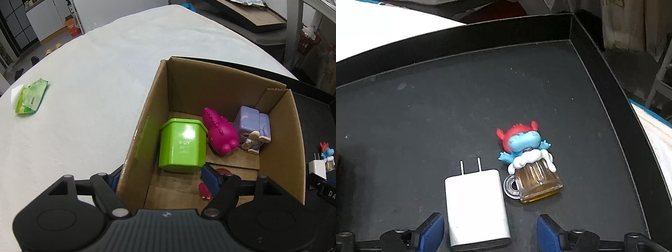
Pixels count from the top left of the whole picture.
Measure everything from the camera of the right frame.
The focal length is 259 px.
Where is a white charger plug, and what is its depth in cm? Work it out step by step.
Location: (474, 208)
Endpoints: (446, 209), (504, 199)
Apparent span = √((504 - 446)² + (209 - 199)²) = 59 px
Physical span ≈ 3.6 cm
Depth = focal length · physical span / apparent span = 259 · 3.6 / 59 = 15.8 cm
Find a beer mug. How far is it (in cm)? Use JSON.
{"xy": [529, 167], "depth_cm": 16.4}
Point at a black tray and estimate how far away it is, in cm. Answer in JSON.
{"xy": [447, 94], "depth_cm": 23.0}
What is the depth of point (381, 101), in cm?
23.9
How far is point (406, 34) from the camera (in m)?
0.306
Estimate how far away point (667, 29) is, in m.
0.379
